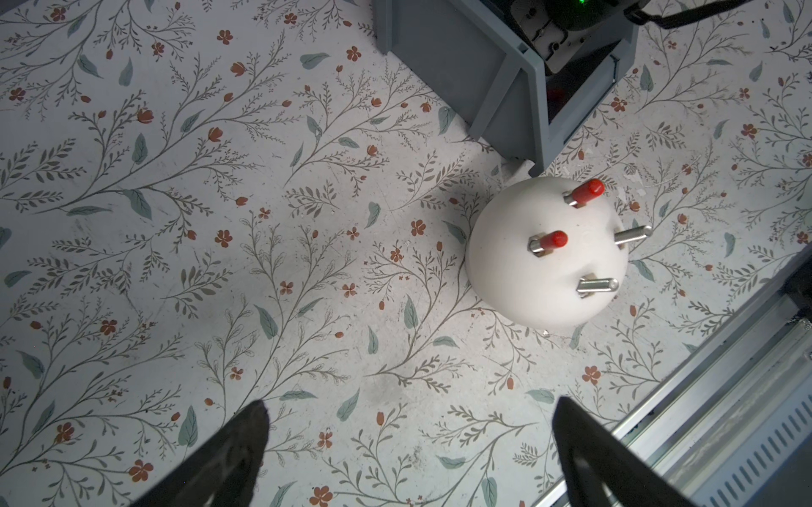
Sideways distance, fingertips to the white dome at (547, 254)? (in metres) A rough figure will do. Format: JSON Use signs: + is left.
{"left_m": -0.09}
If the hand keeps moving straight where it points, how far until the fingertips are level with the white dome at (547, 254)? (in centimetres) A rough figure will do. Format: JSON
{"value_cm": 11}
